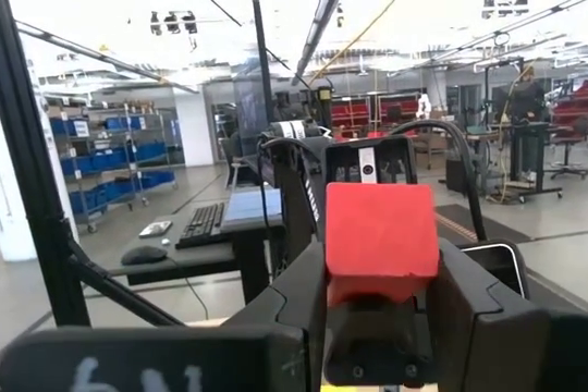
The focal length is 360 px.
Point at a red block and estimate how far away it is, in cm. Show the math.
Pixel: (381, 246)
Opposite edges: (326, 244), (437, 244)
Span in pixels = 437 - 326 = 111 px
Physical span ≈ 2.9 cm
Depth = focal length · physical span / span in pixels = 360 · 2.9 / 111 = 9.4 cm
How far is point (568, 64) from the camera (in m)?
5.25
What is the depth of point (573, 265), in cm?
301.4
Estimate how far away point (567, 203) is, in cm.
450.1
